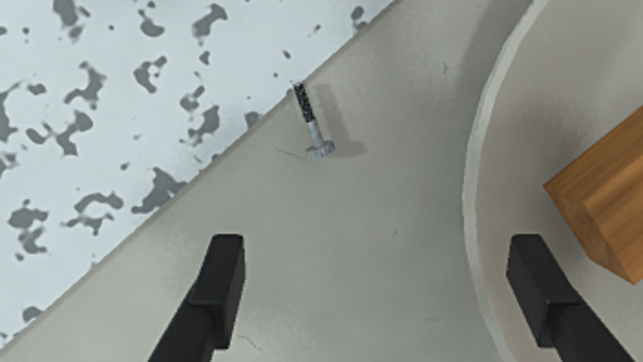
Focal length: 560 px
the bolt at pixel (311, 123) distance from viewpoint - 0.187 m
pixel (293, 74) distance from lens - 0.189 m
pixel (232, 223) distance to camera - 0.200 m
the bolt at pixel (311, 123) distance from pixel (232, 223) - 0.045 m
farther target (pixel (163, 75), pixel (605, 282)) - pixel (605, 282)
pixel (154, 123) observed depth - 0.185 m
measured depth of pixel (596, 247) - 0.207 m
